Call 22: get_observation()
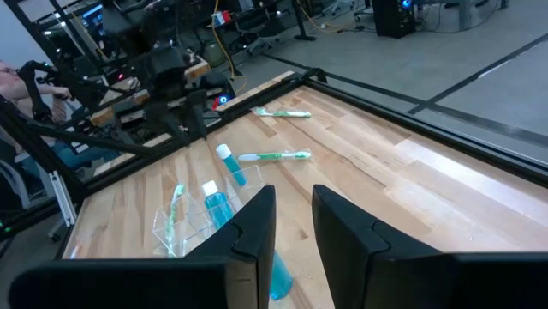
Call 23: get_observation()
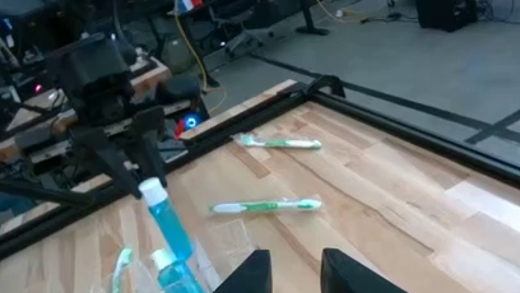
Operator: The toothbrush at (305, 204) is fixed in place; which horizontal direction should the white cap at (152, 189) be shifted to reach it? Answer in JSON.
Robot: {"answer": "right"}
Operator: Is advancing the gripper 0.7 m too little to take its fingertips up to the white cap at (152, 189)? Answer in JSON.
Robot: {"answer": false}
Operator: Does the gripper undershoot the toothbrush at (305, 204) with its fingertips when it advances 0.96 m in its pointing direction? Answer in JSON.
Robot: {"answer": false}
